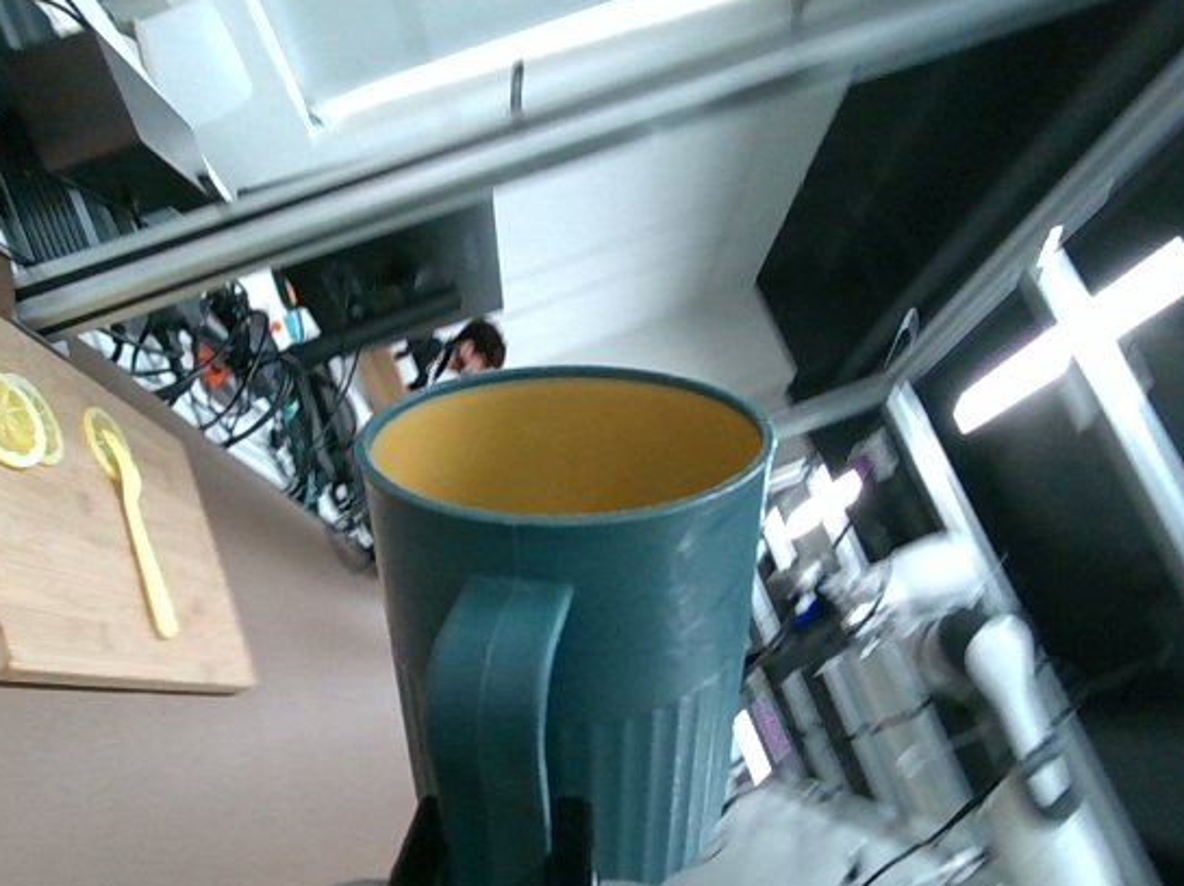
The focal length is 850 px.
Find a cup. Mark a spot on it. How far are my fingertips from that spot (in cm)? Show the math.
Where the fingertips would meet: at (501, 844), depth ≈ 16.4 cm
Cup: at (559, 626), depth ≈ 12.4 cm
Forward = object depth − fingertip depth = 12.4 − 16.4 = -4.0 cm
Right of the fingertips ≈ 1.1 cm
Down from the fingertips ≈ -4.8 cm
Distance = √(forward² + right² + down²) = √((-4.0)² + 1.1² + (-4.8)²) = 6.3 cm
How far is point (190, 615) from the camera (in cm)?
64.1
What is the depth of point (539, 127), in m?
0.583
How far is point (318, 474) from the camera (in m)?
1.349
